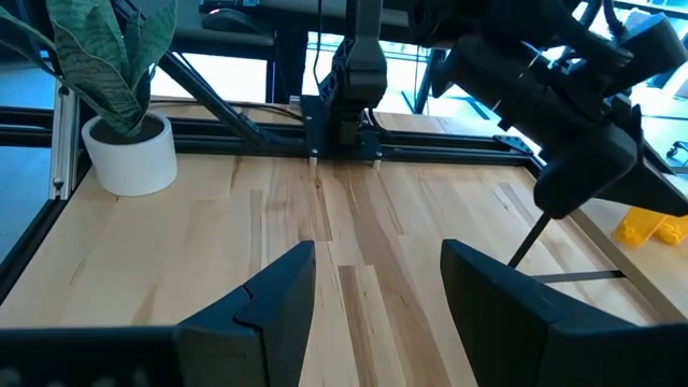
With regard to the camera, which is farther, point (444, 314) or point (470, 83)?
point (444, 314)

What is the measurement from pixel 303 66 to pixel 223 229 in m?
0.586

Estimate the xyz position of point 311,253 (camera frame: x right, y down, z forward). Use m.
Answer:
(-0.011, 0.016, 0.095)

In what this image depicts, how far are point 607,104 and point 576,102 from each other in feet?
0.077

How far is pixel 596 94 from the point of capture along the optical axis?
0.860 feet

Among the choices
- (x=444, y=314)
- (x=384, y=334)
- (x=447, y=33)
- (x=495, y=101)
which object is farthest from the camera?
(x=444, y=314)

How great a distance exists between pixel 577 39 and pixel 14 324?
512mm

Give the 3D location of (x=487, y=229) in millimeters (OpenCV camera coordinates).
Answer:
(202, 52, 513)

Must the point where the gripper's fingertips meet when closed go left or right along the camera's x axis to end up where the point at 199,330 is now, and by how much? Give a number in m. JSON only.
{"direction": "left", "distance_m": 0.028}

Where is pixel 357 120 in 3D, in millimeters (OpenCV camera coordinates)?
(10, -116, 550)

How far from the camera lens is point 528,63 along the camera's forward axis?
0.273 m

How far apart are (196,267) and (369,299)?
192mm

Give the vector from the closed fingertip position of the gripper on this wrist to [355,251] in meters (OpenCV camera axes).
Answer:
(-0.005, 0.053, 0.328)

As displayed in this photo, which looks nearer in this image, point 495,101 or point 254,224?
point 495,101

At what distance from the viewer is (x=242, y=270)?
385 mm

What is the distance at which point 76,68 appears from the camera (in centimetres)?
31.4

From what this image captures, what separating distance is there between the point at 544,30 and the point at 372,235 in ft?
0.968

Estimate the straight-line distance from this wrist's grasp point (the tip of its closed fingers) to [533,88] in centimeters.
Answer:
23.3

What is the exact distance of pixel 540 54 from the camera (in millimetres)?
271

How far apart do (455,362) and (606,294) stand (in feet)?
0.850

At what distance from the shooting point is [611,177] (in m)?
0.237

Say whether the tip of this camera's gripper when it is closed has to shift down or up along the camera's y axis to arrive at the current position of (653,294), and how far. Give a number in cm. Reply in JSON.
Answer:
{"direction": "down", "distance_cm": 5.8}

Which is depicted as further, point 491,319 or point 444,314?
point 444,314

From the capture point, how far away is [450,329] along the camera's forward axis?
14.69 inches

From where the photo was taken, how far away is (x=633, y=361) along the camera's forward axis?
0.043 meters

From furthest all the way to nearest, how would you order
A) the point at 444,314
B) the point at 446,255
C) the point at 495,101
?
the point at 444,314, the point at 495,101, the point at 446,255

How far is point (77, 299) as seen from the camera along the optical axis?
0.326m
